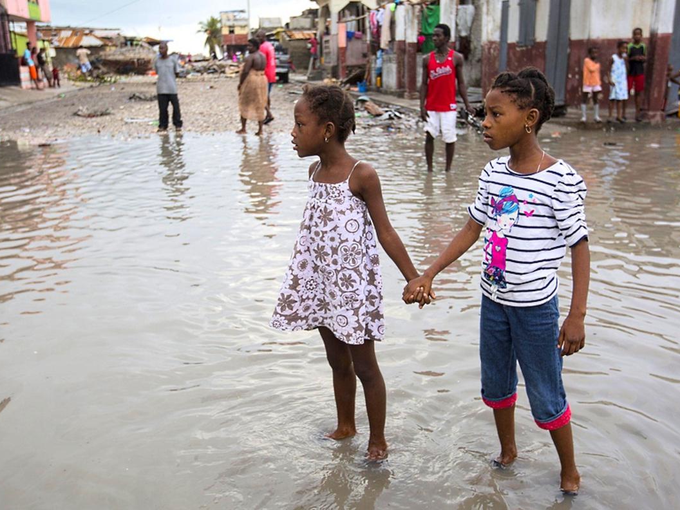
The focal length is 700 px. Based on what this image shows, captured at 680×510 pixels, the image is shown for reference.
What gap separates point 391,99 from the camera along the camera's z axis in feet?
71.3

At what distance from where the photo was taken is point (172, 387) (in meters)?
3.72

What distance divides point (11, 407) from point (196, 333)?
122 cm

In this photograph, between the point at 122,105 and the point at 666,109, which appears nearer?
the point at 666,109

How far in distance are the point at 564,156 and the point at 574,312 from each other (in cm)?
900

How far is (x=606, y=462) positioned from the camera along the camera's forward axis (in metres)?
2.97

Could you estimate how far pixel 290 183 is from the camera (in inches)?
352

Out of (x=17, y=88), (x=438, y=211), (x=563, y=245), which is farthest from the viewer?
(x=17, y=88)

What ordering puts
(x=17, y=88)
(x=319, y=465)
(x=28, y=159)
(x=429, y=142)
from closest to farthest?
(x=319, y=465) < (x=429, y=142) < (x=28, y=159) < (x=17, y=88)

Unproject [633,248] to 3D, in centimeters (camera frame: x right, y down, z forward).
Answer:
(245, -6, 590)

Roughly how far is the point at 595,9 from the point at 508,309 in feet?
48.8

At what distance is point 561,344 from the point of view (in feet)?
8.20

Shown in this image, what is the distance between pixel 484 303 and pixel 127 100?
23291 millimetres

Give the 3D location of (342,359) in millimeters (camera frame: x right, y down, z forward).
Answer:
(12, 448, 3016)

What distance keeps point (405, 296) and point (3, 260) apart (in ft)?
14.6

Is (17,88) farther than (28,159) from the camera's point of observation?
Yes

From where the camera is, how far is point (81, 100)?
25.6 meters

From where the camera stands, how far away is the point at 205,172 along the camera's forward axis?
9.88m

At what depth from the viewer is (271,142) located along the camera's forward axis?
13.0 meters

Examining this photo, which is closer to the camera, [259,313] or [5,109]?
[259,313]

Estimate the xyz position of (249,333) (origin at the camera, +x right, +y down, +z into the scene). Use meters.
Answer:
(-0.57, 0.49, 4.43)

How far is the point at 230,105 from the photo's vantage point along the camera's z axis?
2105 cm

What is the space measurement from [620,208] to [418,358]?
4.18 metres
